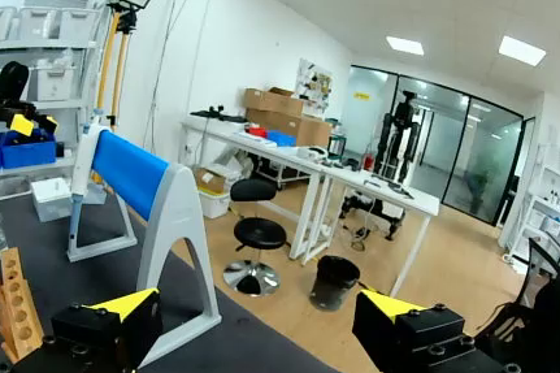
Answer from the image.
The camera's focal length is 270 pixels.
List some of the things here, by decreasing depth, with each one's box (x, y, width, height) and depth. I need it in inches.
- cardboard box: [247, 109, 84, 39]; 128.4 in
- cardboard box: [244, 88, 59, 29]; 127.6 in
- white storage bin: [197, 190, 33, 28]; 92.4 in
- blue plastic bin: [266, 130, 30, 17]; 87.8 in
- black trash bin: [311, 256, 49, 55]; 64.4 in
- white storage bin: [32, 66, 43, 35]; 50.8 in
- white storage bin: [58, 8, 38, 34]; 49.1 in
- white storage bin: [31, 177, 40, 45]; 21.4 in

